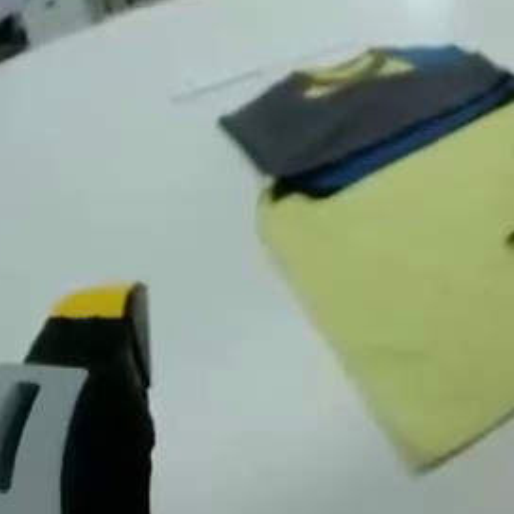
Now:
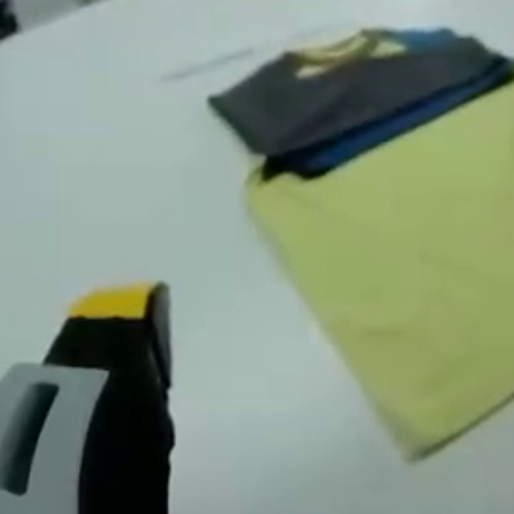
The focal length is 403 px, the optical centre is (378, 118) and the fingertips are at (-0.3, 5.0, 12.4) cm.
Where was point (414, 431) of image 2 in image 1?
[418, 446]
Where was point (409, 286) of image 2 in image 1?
[414, 305]
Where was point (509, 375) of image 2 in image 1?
[513, 389]
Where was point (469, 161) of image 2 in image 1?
[475, 180]
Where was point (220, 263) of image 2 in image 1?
[229, 283]
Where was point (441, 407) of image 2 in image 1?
[445, 422]
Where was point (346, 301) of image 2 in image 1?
[353, 320]
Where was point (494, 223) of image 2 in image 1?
[498, 242]
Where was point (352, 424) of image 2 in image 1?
[356, 439]
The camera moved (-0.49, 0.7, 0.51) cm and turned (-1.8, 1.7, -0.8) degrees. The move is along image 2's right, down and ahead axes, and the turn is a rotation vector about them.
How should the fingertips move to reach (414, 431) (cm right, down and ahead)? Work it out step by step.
Same point in image 1: (418, 446)
Lens distortion: large, but it has little effect on this depth
Corrected for the turn = (418, 446) rotated by (1.8, -1.7, 0.8) degrees = (401, 425)
Parallax in x = 401 − 414 = -13 px
Pixels from centre = 401 − 378 = 23 px
Depth = (focal length × move right − pixels from centre × move ahead) / parallax = (403 × (-0.49) − 23 × 0.51) / (-13) = (-197.47 − 11.73) / (-13) = -209.2 / (-13) = 16.1 cm
Right of the camera ≈ 1.9 cm
Down from the camera ≈ 16.2 cm
From the fingertips = (right, down, depth) − fingertips = (1.9, 16.2, 16.1) − (-0.3, 5.0, 12.4) = (2.2, 11.2, 3.7) cm
Between the fingers? no
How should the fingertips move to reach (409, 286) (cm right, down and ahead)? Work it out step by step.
Same point in image 1: (414, 305)
Lens distortion: too large to triangulate
Depth ≈ 23.6 cm
Right of the camera ≈ 1.9 cm
Down from the camera ≈ 10.5 cm
From the fingertips = (right, down, depth) − fingertips = (1.9, 10.5, 23.6) − (-0.3, 5.0, 12.4) = (2.2, 5.5, 11.2) cm
Between the fingers? no
